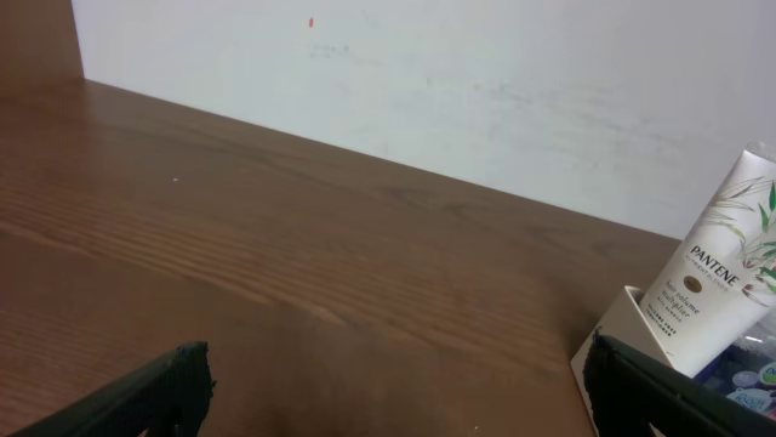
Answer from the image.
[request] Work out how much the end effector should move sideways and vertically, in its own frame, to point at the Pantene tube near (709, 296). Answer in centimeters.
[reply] right 18.8, down 6.9
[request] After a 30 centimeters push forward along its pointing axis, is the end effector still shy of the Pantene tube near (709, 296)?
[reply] nope
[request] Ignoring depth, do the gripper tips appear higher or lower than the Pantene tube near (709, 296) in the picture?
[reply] lower
